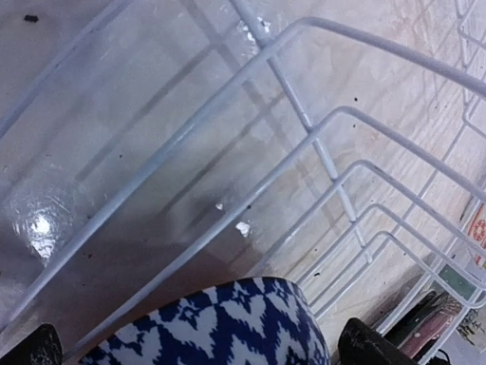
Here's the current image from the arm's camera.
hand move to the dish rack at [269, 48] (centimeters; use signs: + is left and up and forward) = -2.3, +8.0, +4.8
